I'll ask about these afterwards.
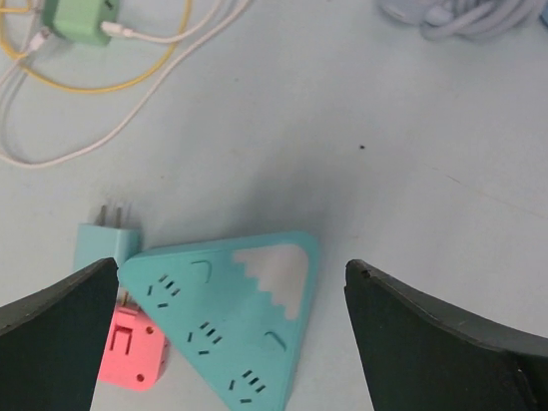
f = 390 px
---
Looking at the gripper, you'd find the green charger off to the left in this shot.
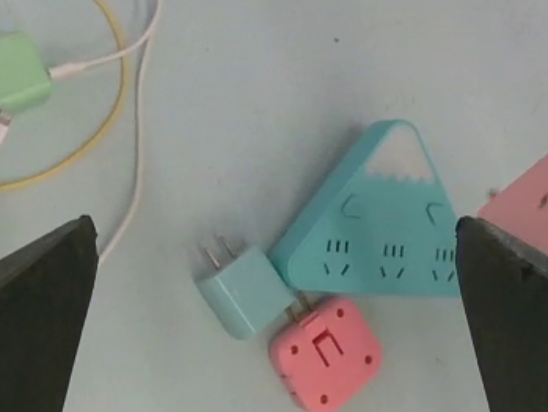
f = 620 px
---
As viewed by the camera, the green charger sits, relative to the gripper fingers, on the left.
